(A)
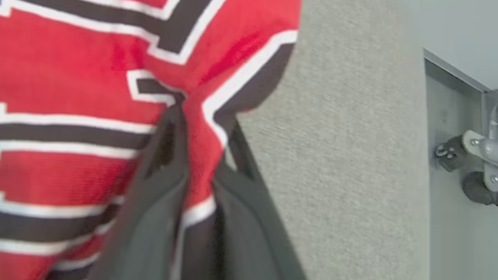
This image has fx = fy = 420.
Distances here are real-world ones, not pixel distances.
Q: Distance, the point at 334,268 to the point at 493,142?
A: 75.5 cm.
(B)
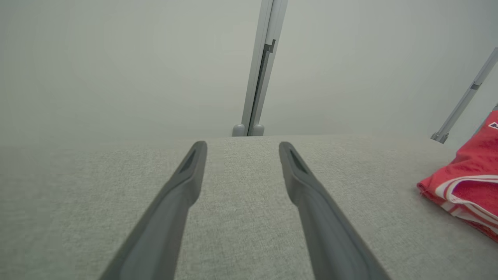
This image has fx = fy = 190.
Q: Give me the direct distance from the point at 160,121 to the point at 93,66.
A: 19.6 cm.
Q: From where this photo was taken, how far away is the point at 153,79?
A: 47.9 cm.
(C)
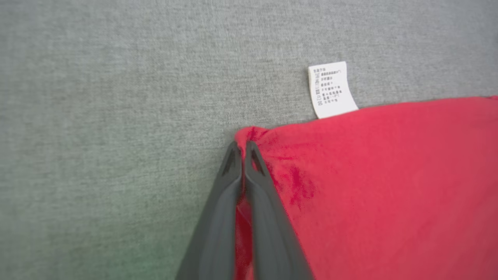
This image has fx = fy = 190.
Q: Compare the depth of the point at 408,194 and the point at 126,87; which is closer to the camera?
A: The point at 126,87.
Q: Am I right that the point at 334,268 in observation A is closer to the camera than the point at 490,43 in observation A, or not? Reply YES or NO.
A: YES.
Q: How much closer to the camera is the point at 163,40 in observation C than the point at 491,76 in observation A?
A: 75.9 cm.
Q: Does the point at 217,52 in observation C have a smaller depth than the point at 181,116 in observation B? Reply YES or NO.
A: YES.
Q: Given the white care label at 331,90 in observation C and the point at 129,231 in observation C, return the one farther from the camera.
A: The white care label at 331,90 in observation C.
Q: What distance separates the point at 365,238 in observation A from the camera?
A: 24.9 cm.
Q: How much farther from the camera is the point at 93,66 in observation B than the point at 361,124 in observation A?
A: 16.2 cm.
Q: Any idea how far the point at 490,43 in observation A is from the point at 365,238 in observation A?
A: 66.7 cm.
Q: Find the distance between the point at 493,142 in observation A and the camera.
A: 85.2 cm.
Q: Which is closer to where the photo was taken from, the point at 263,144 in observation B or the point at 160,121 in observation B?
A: The point at 263,144 in observation B.
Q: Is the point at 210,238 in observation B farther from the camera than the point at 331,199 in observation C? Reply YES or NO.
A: YES.
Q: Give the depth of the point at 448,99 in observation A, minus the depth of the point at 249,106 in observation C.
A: 81.2 cm.
